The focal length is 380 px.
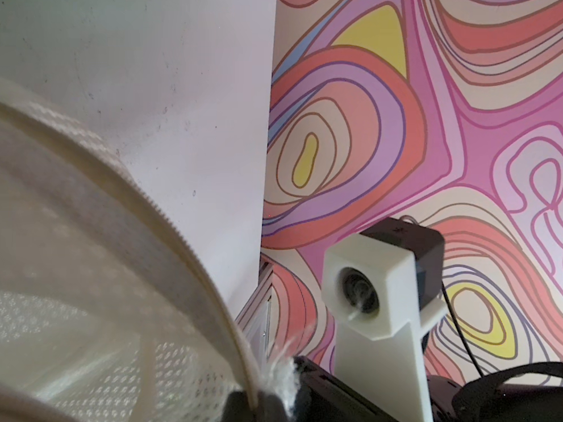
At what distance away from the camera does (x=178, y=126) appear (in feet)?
1.13

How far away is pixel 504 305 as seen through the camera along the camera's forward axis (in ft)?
2.04

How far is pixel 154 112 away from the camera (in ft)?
1.01

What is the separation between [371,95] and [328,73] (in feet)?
0.24

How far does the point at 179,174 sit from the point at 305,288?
1.462 feet

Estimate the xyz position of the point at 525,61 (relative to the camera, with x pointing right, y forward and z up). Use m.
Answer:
(0.304, 0.499, 0.178)

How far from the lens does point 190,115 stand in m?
0.36

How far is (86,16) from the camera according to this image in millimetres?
223

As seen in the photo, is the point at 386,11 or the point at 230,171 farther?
the point at 386,11

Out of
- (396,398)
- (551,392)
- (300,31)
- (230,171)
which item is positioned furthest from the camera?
(300,31)

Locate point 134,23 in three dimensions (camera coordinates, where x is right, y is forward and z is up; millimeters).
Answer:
(-107, 264, 127)

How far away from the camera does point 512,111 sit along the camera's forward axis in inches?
20.59

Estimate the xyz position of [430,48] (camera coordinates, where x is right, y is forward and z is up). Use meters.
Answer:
(0.200, 0.529, 0.208)

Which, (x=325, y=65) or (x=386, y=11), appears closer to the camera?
(x=386, y=11)

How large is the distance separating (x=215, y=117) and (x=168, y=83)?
95mm

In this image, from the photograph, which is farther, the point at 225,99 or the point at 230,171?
the point at 230,171

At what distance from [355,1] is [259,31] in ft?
0.53

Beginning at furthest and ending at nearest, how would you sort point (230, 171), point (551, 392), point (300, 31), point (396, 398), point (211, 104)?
point (300, 31) > point (230, 171) > point (211, 104) > point (551, 392) > point (396, 398)

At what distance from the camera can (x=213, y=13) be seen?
0.36 metres

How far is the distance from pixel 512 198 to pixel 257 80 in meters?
0.39

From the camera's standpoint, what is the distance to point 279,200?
696 millimetres

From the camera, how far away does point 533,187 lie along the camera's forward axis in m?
0.55

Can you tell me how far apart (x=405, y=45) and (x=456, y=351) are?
0.48m
